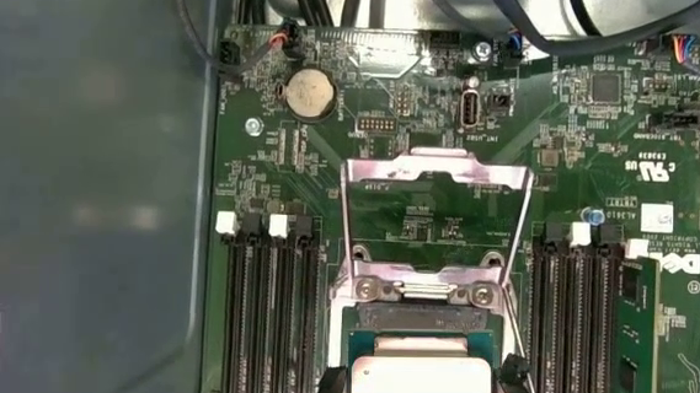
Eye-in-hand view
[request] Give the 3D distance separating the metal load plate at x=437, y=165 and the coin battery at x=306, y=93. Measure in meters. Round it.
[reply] 0.07
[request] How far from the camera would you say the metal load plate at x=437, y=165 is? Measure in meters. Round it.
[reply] 0.15
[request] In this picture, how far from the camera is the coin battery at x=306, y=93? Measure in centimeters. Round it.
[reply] 20
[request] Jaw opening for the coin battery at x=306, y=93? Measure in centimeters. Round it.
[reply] 2
